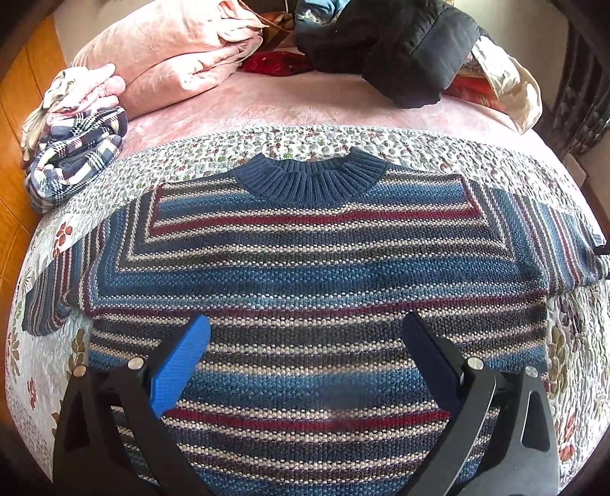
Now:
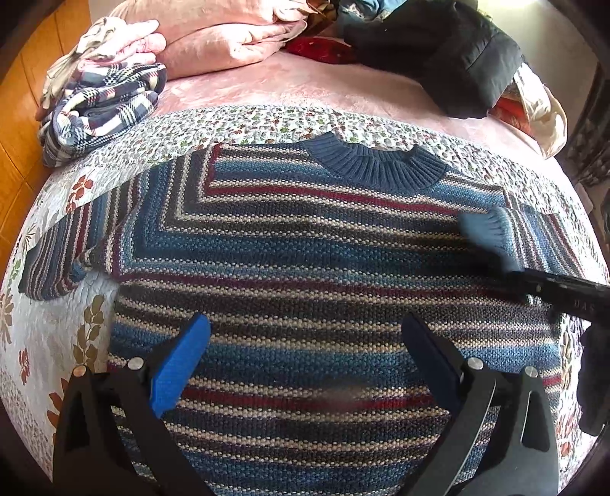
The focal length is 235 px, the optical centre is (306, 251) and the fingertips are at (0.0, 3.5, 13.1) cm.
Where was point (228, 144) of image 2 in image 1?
[169, 184]
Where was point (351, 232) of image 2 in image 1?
[268, 256]
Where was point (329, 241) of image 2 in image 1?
[245, 268]
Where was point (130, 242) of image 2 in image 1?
[95, 283]
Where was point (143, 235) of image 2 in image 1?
[104, 276]
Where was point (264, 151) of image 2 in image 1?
[197, 186]
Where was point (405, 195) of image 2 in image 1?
[331, 206]
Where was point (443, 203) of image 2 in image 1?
[379, 207]
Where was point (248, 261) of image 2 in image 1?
[179, 293]
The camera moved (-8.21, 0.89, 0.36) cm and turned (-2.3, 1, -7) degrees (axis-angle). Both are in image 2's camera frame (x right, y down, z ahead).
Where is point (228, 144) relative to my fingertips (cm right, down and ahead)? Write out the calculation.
In image 1: (169, 184)
Lens distortion: too large to triangulate
Depth ~ 26.6 cm
Right of the camera ~ -10.0 cm
Down from the camera ~ -13.5 cm
Offset = (right, down, depth) - fingertips = (-10.0, -13.5, 26.6) - (0.0, 3.5, 13.1) = (-10.0, -17.0, 13.5) cm
Between the fingers? no
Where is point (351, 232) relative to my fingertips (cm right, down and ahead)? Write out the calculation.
In image 1: (268, 256)
Lens distortion: small
With the camera's turn undone = (268, 256) rotated by (2.3, -1, 7) degrees = (264, 242)
Disparity in x = 264 - 351 = -87 px
Pixels from centre = 264 - 306 = -42 px
Depth = (focal length * move right - pixels from centre * move ahead) / disparity = (235 * (-8.21) - (-42) * 0.36) / (-87) = (-1929.35 - (-15.12)) / (-87) = -1914.23 / (-87) = 22.0 cm
Right of the camera = (x - centre x) * depth / focal length = (351 - 306) * 22.0 / 235 = 4.2 cm
Down from the camera = (y - centre y) * depth / focal length = (232 - 251) * 22.0 / 235 = -1.8 cm
Offset = (right, down, depth) - fingertips = (4.2, -1.8, 22.0) - (0.0, 3.5, 13.1) = (4.2, -5.3, 8.9) cm
Between the fingers? no
